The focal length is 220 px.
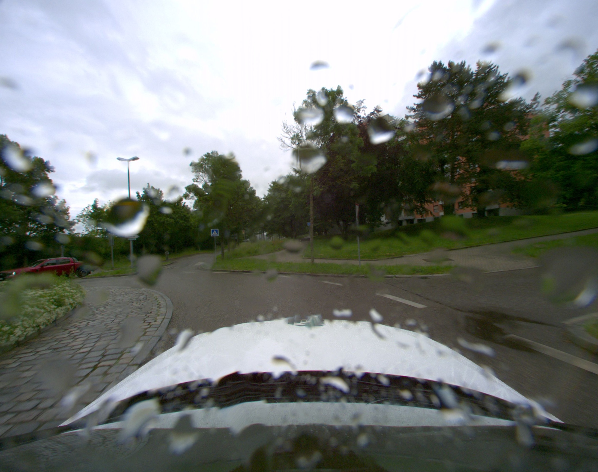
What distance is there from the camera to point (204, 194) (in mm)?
21756

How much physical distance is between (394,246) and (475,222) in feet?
59.9

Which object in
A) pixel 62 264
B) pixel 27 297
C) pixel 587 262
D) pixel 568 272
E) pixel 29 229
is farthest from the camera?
pixel 29 229

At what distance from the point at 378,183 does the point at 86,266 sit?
88.8ft

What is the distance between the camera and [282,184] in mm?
12591

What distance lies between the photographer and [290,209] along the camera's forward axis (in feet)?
162

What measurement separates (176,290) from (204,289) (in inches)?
39.1

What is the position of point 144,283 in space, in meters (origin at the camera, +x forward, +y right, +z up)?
(11.19, -7.95, -2.41)

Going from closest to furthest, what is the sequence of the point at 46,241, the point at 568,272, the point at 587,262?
the point at 568,272, the point at 587,262, the point at 46,241

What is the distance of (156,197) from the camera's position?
3449 centimetres

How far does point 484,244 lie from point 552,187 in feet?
19.2

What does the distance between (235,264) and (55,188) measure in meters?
17.6

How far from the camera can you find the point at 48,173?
1878 cm

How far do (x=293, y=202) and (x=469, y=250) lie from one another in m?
32.6

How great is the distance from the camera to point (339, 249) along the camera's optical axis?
17.5 metres

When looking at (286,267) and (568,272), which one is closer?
(568,272)

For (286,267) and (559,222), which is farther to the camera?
(559,222)

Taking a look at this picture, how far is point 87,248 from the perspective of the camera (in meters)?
30.7

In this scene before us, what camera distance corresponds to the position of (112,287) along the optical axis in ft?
33.3

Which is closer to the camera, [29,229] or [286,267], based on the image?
[286,267]

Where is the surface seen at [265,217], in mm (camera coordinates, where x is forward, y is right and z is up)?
(47814, -8068, 3595)

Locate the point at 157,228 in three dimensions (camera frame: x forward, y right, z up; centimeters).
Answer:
(3185, -2072, 79)

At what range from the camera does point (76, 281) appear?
20.5 ft
